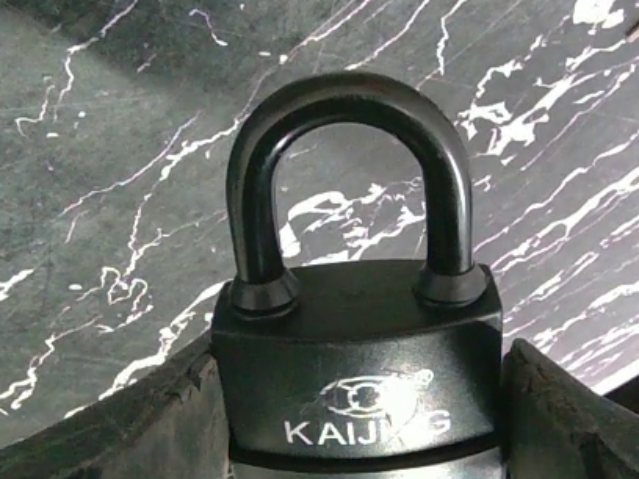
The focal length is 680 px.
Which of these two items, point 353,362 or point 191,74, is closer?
point 353,362

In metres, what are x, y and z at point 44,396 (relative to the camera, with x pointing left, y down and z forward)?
(0.105, 0.061, 0.268)

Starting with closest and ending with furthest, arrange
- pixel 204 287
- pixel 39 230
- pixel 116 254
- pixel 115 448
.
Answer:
1. pixel 115 448
2. pixel 39 230
3. pixel 116 254
4. pixel 204 287

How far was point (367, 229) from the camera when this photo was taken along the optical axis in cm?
25.8

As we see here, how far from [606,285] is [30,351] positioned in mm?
338

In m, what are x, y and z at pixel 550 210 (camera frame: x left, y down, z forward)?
(-0.106, -0.013, 0.303)

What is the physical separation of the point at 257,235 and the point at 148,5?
64 millimetres

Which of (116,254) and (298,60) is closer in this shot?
(298,60)

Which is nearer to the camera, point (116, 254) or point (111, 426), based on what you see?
point (111, 426)

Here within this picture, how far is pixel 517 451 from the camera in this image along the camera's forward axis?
0.128 meters

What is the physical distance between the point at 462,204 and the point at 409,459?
1.91 inches

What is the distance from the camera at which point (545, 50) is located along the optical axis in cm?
21.1

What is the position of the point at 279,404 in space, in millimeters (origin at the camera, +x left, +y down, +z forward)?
(7, 30, 123)

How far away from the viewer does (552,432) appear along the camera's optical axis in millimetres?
103

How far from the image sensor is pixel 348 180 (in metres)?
0.229

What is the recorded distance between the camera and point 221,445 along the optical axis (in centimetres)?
13.3

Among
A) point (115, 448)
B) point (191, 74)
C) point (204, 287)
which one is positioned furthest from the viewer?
point (204, 287)

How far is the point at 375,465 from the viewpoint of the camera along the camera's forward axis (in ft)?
0.405

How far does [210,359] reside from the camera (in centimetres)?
12.7

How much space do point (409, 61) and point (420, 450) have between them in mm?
114

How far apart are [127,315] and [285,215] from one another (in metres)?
0.067

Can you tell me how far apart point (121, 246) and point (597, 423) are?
0.524ft

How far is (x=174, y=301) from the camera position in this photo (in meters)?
0.248
